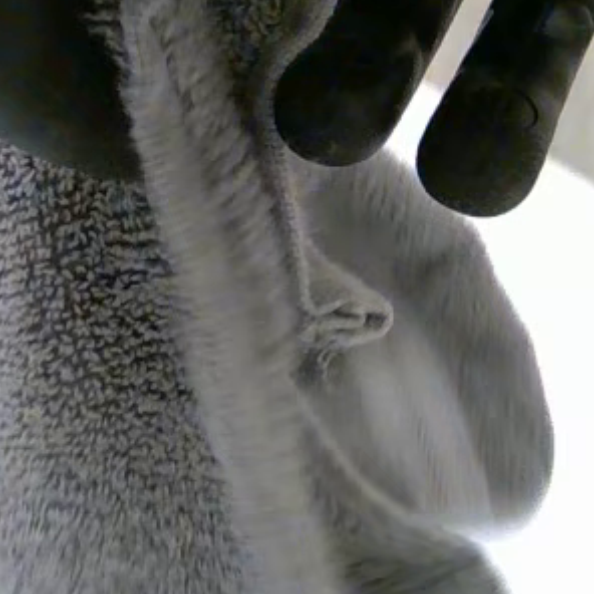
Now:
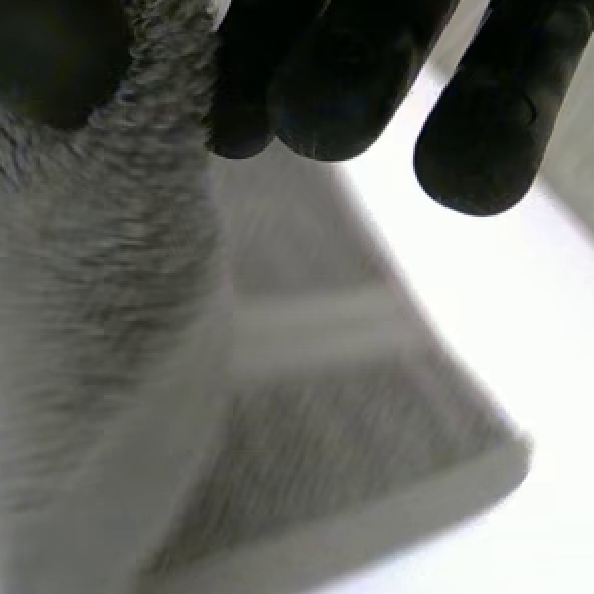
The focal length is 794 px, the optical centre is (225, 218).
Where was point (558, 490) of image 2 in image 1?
out of view
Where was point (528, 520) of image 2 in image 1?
out of view
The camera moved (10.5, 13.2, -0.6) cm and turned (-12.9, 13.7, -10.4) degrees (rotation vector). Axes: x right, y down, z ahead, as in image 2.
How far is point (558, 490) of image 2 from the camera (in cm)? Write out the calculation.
In image 1: out of view, so can't triangulate
Depth by eye ≈ 34.0 cm
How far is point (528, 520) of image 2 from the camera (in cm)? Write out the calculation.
In image 1: out of view, so can't triangulate
Depth by eye ≈ 31.5 cm
